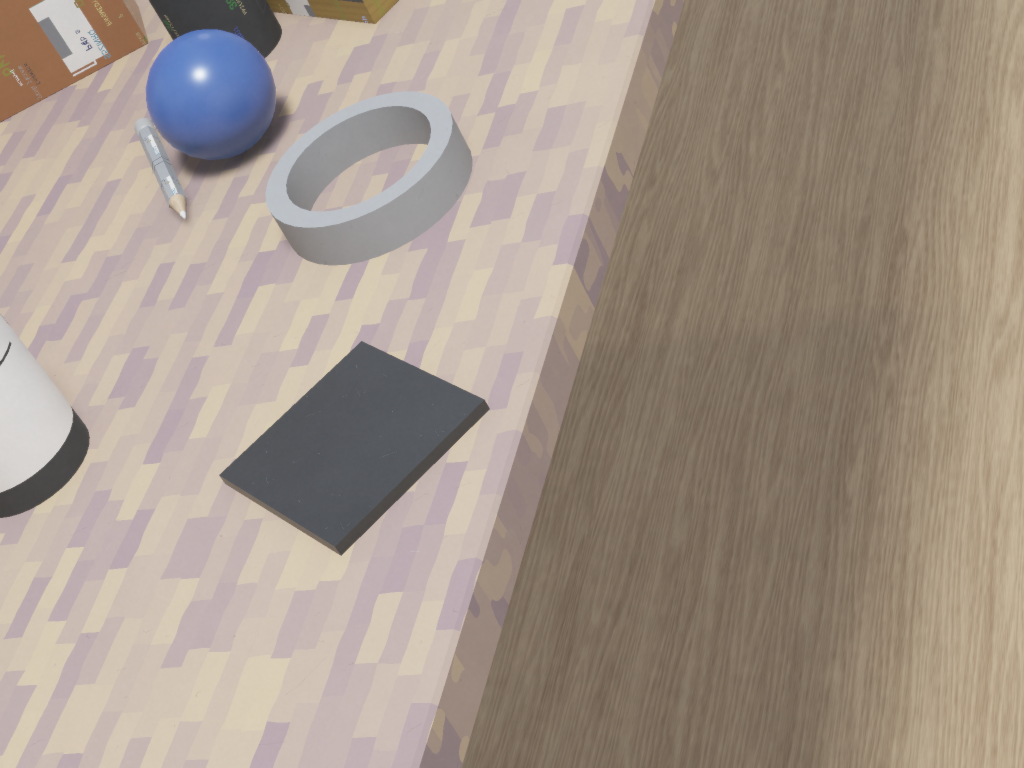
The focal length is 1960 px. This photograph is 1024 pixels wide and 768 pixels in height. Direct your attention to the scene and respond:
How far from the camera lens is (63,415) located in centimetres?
87.8

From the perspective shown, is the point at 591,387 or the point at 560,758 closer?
the point at 560,758

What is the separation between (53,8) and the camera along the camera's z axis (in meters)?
1.14

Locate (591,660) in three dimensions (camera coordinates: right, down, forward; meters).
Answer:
(0.077, 0.269, 1.905)

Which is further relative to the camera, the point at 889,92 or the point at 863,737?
the point at 889,92

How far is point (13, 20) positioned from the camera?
113.4 centimetres

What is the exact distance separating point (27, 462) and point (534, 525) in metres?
1.24

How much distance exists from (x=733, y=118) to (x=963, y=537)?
2.611 feet

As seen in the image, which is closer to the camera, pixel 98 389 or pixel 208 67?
pixel 98 389

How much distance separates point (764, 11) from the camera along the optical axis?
259.8cm

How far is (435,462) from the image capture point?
78.8cm

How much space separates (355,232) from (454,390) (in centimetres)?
12.7

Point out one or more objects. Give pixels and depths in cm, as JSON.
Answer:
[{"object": "pencil", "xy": [161, 166], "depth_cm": 103.1}, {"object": "ball", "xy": [210, 94], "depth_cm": 98.1}]

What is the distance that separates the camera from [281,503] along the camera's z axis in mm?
799

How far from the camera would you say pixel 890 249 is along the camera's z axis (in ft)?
7.09

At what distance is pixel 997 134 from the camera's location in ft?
7.31

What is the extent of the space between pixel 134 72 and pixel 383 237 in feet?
1.03

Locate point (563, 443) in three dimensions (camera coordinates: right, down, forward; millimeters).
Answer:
(56, 65, 2146)
